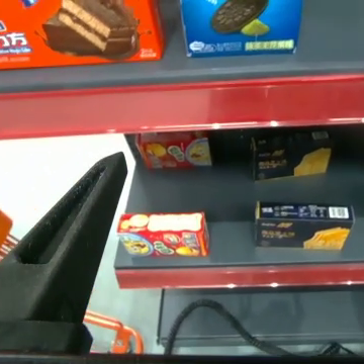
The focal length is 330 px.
1. The spot at (x=199, y=275) is how far from the camera (m)? Reply in plain English.
The depth of the spot at (x=199, y=275) is 0.660m.
2. Given the spot at (x=213, y=335) and the spot at (x=346, y=185), return the one farther from the camera. Reply in plain English.
Of the spot at (x=213, y=335) and the spot at (x=346, y=185), the more distant from the viewpoint is the spot at (x=213, y=335).
3. Work out how far the spot at (x=248, y=54) is from the spot at (x=346, y=185). Measure in m. Reply in plain English.
The estimated distance from the spot at (x=346, y=185) to the spot at (x=248, y=54) is 0.471m.
4. Is the spot at (x=301, y=280) more remote from the camera than the spot at (x=207, y=82)? True or false?
True.
5. Is the spot at (x=248, y=54) more remote from the camera than the spot at (x=341, y=215)? True or false?
False.
